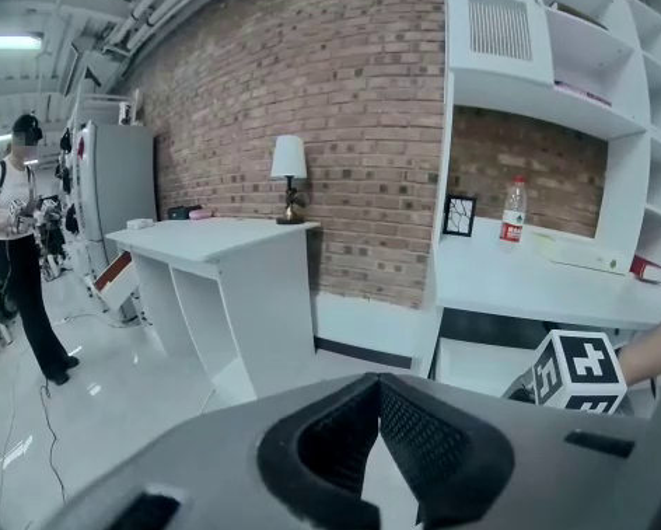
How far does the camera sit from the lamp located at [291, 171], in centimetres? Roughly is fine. 87
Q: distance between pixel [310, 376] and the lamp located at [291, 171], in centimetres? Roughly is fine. 100
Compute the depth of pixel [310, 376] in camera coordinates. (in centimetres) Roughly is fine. 107
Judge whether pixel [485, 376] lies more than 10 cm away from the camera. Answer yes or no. Yes.
